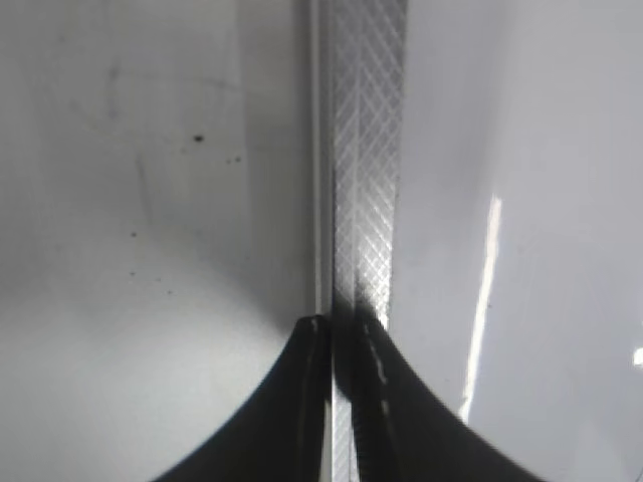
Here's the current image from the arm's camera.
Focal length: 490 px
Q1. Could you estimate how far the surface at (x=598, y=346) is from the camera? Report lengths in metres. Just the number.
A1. 0.151

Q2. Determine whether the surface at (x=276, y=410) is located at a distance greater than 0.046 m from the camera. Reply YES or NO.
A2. YES

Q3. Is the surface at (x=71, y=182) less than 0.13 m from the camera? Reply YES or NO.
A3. YES

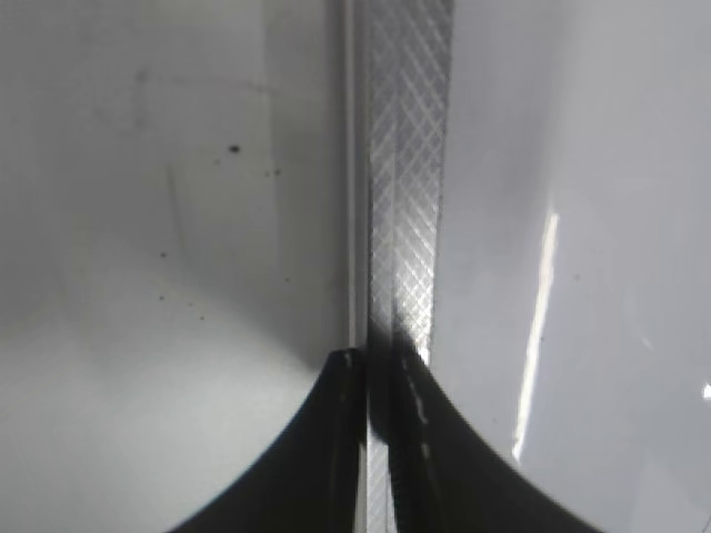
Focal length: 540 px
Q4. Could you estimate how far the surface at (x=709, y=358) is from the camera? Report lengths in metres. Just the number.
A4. 0.151

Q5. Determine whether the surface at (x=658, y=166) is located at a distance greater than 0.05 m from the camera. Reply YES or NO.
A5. YES

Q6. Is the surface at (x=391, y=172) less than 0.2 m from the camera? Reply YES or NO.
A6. YES

